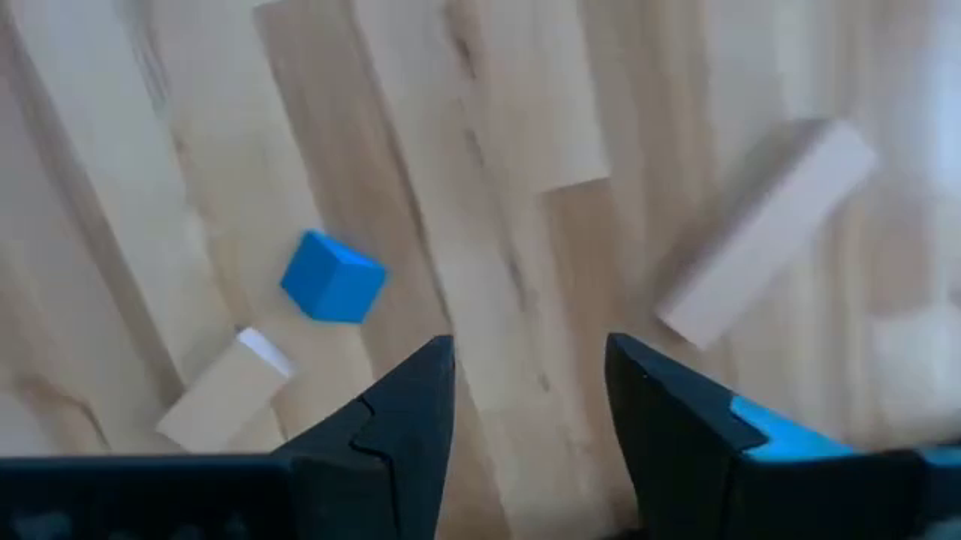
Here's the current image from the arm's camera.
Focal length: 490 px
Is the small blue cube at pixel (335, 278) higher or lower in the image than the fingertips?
In the image, the small blue cube at pixel (335, 278) appears higher than the fingertips.
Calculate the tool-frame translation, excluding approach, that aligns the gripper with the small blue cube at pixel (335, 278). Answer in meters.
Shift 0.076 meters to the left and 0.020 meters down.
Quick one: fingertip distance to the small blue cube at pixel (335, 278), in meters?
Something like 0.126 meters.
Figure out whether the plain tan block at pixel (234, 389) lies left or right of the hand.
Left, judging by the image.
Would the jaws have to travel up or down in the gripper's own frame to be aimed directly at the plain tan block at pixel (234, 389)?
In gripper coordinates, pointing straight at the plain tan block at pixel (234, 389) requires the gripper to move down.
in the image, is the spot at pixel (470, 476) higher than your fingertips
No.
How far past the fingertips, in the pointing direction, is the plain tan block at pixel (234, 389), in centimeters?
Looks like 10.4 centimeters.
